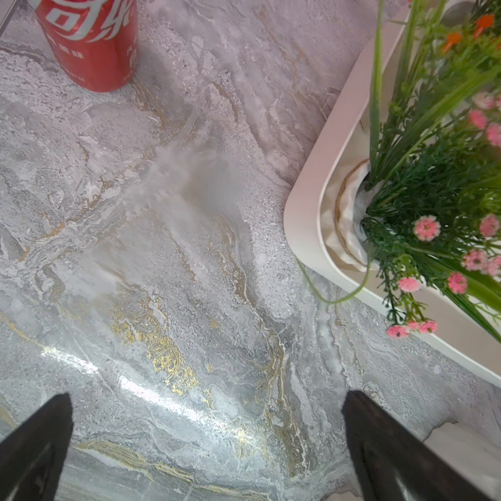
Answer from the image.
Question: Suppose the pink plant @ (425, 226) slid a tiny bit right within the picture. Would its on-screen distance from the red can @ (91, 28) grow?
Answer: Yes

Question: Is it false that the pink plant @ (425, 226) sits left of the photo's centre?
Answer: Yes

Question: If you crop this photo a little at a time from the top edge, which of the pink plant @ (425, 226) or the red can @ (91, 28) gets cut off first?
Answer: The red can

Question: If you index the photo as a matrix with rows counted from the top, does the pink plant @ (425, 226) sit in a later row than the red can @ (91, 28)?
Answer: Yes

